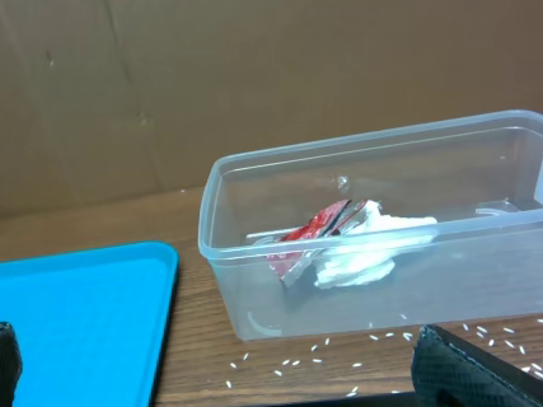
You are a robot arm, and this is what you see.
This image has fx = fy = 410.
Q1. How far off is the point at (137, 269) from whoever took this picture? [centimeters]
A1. Roughly 44.7 centimeters.

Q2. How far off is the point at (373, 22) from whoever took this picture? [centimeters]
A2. Roughly 53.8 centimeters.

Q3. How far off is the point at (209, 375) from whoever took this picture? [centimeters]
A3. Roughly 31.3 centimeters.

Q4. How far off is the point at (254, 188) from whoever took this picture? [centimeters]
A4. Roughly 45.3 centimeters.

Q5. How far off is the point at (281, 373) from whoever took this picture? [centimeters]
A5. Roughly 31.0 centimeters.

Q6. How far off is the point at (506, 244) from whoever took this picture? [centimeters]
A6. Roughly 29.4 centimeters.

